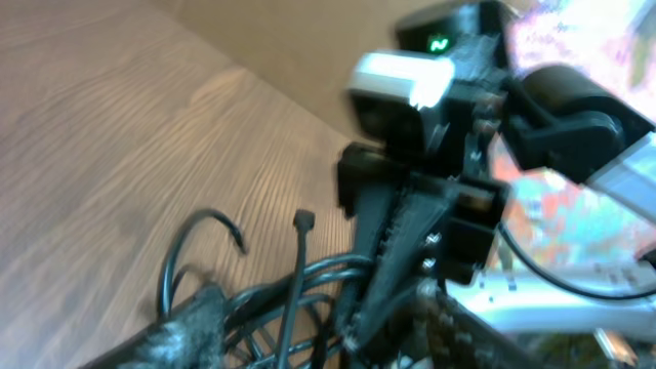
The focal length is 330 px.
Next: depth of the spot at pixel (574,49) minus depth of the spot at pixel (330,215). Measure in inches. Answer in JSON. Answer: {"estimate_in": 3.9}
Is the distance from the camera to the spot at pixel (457,333) greater than the distance to the spot at pixel (27,152)? Answer in JSON. Answer: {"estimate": false}
How far off is the spot at pixel (113,154) from the spot at pixel (573,49) in inches? Answer in JSON. Answer: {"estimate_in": 35.9}
Estimate how far from the lens the spot at pixel (113,154) is. Measure in inches. Answer in JSON. Answer: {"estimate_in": 17.1}
Estimate the real-world distance between the spot at pixel (338,329) and the spot at pixel (457,333). Measure in inches. Answer in JSON. Answer: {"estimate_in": 3.5}
